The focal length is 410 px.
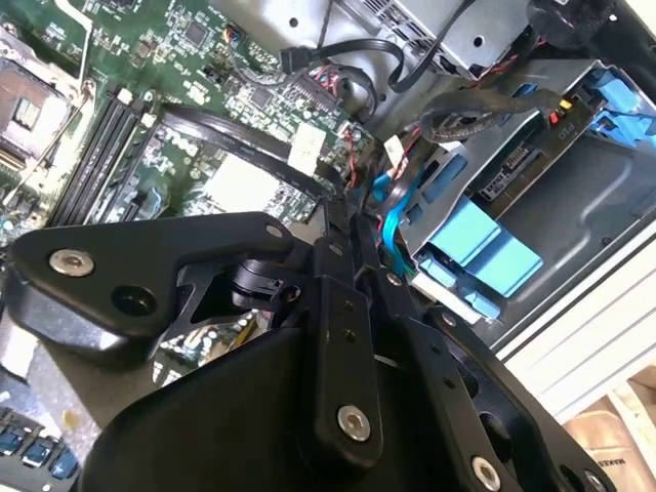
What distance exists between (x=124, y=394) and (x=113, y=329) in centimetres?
1.1

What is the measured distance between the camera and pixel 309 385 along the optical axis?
0.070 meters

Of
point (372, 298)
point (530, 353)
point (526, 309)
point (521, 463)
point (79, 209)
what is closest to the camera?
point (521, 463)

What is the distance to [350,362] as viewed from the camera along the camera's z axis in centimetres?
7.6

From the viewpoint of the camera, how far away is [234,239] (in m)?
0.098

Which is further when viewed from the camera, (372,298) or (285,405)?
(372,298)

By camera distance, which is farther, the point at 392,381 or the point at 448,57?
the point at 448,57

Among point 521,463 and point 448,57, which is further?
point 448,57

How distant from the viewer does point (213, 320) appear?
9.8 cm

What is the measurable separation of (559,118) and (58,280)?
0.181 meters

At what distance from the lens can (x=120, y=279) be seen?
0.070 metres

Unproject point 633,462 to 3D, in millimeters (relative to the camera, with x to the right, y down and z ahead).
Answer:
(418, 296, 547)

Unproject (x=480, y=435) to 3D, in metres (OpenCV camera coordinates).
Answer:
(0.027, 0.034, 0.071)

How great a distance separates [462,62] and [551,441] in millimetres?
188

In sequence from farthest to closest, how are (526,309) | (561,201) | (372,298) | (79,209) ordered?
(79,209) > (561,201) > (526,309) > (372,298)

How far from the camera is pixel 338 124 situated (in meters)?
0.300

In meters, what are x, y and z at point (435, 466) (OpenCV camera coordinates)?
(0.018, 0.037, 0.067)

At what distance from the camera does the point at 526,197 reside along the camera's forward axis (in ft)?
0.858

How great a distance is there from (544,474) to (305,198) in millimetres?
269

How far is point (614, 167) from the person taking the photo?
216 millimetres

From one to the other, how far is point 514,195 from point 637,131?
0.209 ft

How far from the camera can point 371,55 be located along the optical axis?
28.7cm

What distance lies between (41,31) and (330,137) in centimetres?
21.0
